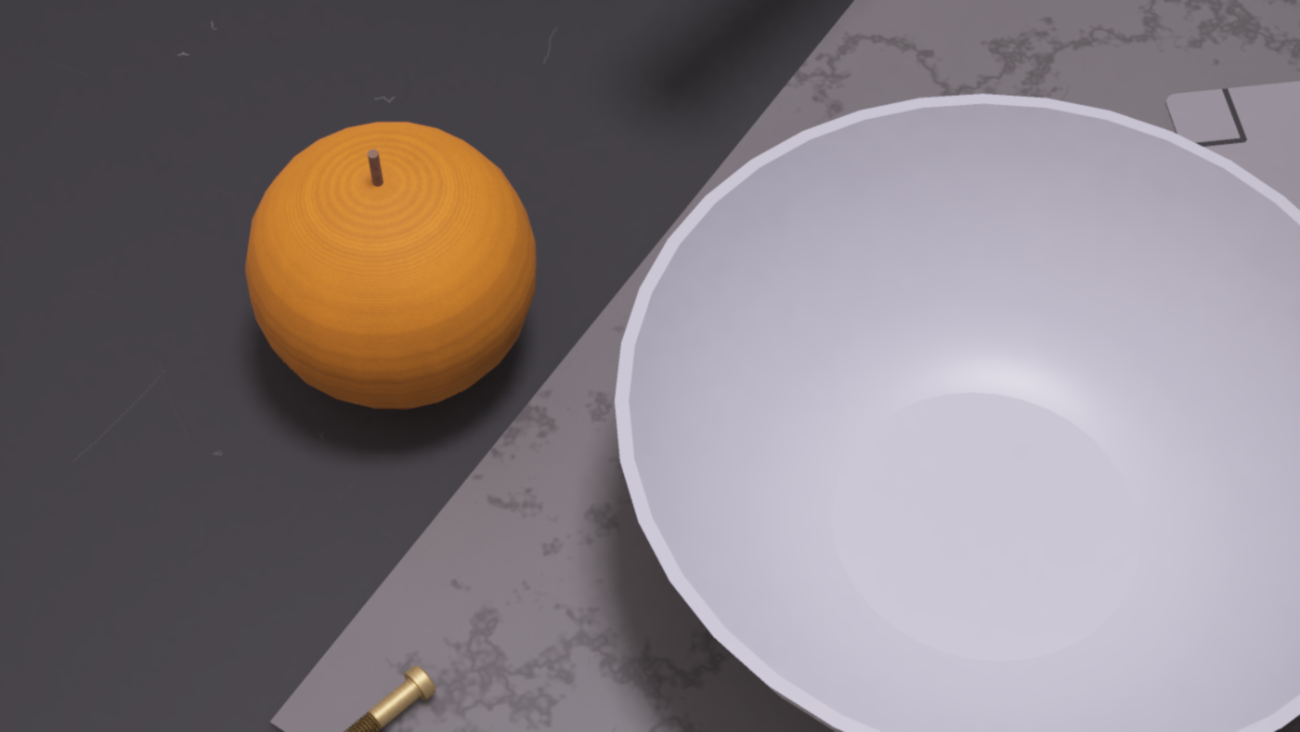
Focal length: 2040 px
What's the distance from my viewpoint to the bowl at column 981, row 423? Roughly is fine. 494 millimeters, roughly.
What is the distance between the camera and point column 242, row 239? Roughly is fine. Estimated at 531 millimeters.
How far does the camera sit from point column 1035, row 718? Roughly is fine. Around 443 millimeters.
